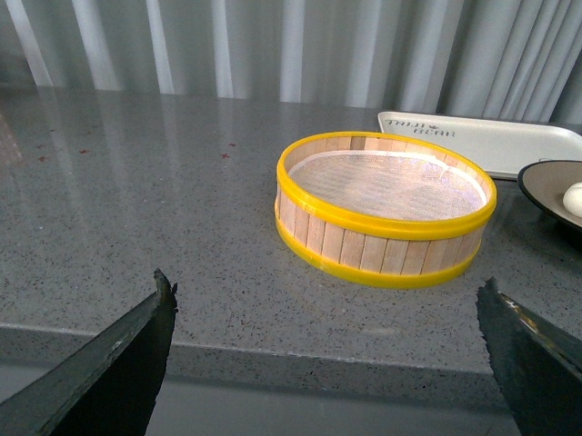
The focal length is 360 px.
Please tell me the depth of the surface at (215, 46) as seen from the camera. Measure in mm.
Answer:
766mm
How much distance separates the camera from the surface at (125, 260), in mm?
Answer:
329mm
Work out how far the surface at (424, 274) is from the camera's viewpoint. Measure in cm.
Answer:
30.9cm
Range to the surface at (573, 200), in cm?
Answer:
39.0cm
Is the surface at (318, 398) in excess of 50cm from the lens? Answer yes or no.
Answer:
no
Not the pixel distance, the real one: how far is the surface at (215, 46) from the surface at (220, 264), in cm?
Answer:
60.9cm
